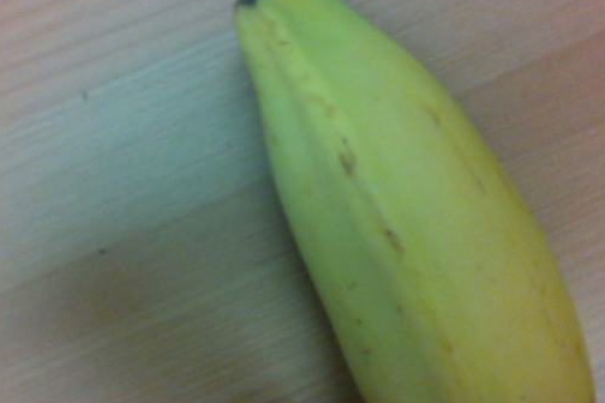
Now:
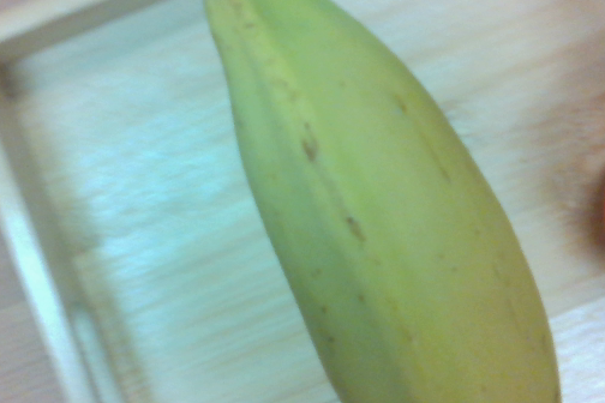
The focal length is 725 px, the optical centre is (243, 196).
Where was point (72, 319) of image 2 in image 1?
out of view
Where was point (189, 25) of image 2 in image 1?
out of view
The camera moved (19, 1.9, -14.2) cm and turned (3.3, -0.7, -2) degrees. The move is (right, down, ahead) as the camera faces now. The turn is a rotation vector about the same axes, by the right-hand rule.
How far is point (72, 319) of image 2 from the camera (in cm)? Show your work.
In image 1: out of view, so can't triangulate
Depth ≈ 22.7 cm
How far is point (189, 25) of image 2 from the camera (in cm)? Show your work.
In image 1: out of view, so can't triangulate
Depth ≈ 24.1 cm
